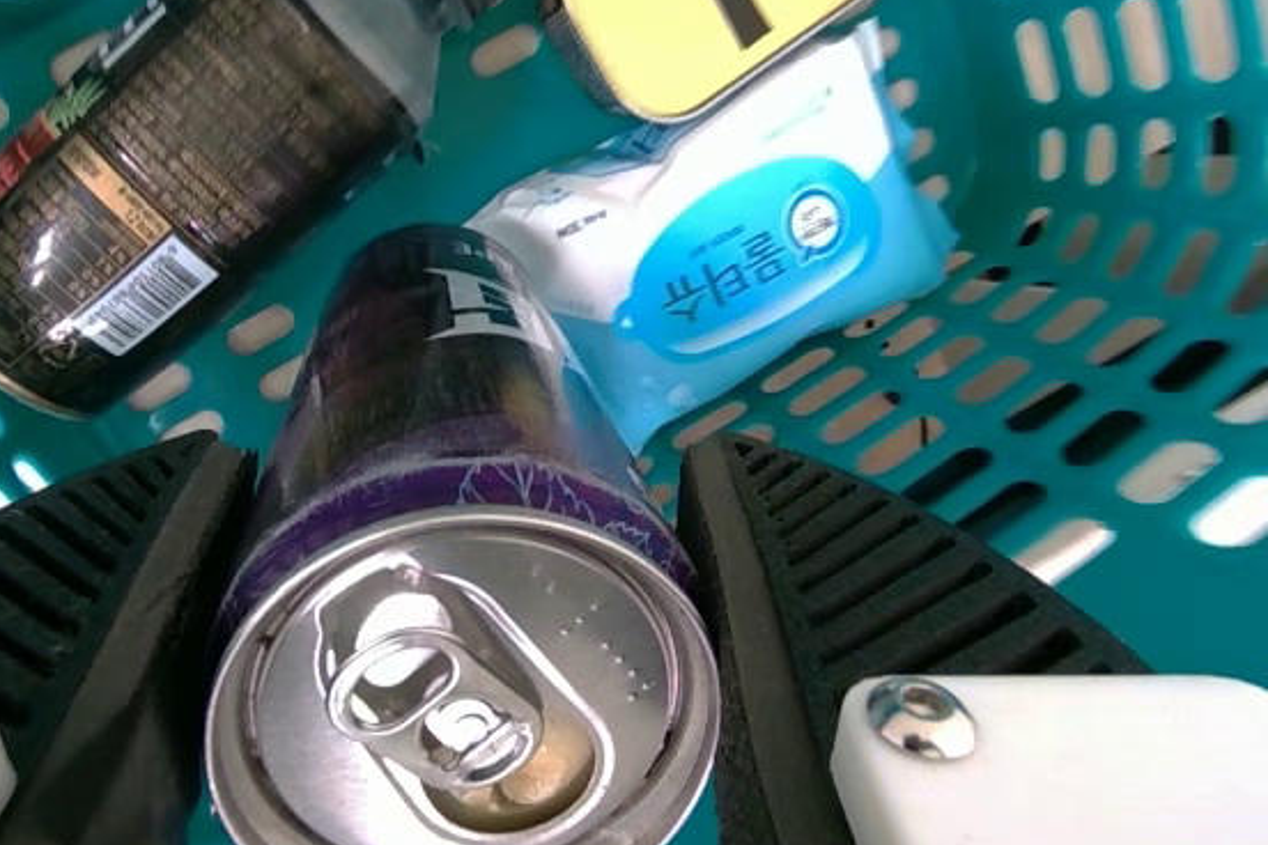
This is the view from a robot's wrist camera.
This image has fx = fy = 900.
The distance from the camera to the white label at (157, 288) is 21.1 cm.
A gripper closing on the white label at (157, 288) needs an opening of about 1.3 cm.
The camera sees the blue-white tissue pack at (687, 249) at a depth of 24.5 cm.
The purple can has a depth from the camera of 9.2 cm.
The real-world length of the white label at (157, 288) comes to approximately 3.2 cm.
